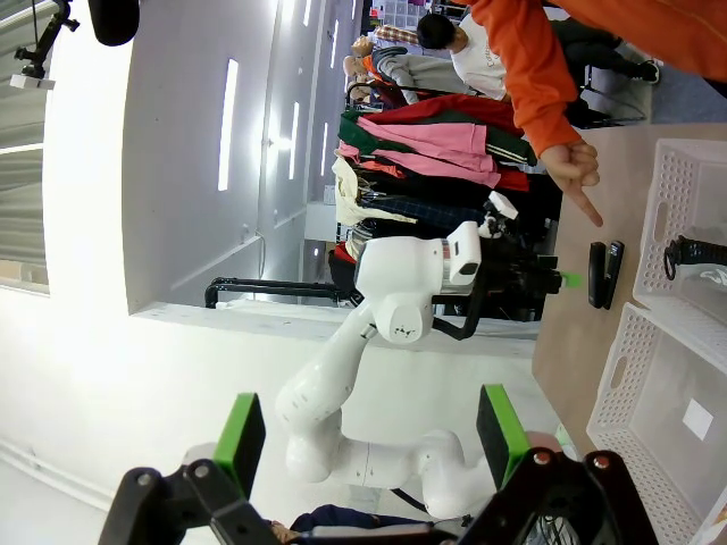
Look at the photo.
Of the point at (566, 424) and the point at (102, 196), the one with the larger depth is the point at (102, 196).
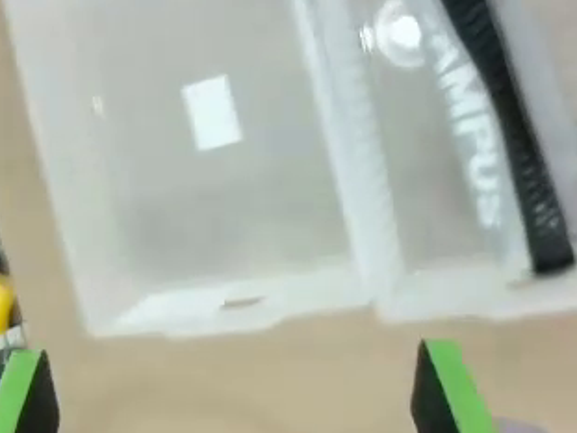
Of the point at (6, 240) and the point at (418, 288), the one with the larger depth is the point at (6, 240).
